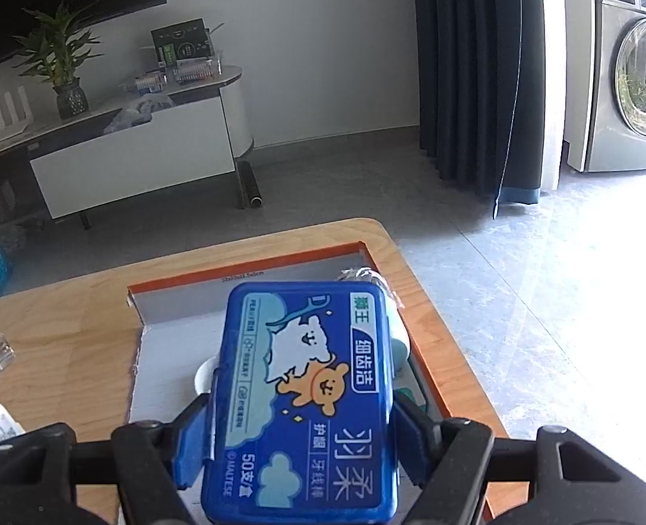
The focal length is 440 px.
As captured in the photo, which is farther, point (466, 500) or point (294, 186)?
point (294, 186)

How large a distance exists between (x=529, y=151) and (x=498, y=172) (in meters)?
0.119

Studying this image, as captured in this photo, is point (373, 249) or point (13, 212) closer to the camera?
point (373, 249)

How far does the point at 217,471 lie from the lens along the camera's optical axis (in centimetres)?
10.1

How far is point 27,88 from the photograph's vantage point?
48.88 inches

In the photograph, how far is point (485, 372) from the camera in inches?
30.65

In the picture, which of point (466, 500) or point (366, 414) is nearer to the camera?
point (466, 500)

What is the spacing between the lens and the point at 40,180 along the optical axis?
106.9cm

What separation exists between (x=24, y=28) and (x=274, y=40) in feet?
2.929

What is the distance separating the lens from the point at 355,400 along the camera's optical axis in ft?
0.370

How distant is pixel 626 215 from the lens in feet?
3.969

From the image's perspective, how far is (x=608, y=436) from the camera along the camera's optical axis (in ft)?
2.029

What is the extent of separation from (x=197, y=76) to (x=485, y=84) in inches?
32.90

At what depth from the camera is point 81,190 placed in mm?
1130

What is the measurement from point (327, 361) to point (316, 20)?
5.177ft

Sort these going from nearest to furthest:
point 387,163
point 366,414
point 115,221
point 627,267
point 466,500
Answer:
point 466,500
point 366,414
point 627,267
point 115,221
point 387,163

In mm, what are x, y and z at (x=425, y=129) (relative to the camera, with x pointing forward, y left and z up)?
(1562, -381, 496)

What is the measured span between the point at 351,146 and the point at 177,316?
1434mm

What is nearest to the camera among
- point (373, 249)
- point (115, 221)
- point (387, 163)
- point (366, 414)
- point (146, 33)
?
point (366, 414)

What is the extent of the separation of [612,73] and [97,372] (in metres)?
1.696

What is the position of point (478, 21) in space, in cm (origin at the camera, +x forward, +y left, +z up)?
(103.1, -42.9, 66.6)

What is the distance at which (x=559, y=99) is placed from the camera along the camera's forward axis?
3.706 feet

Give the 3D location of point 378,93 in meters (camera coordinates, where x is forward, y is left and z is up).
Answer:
(1.628, -0.220, 0.658)
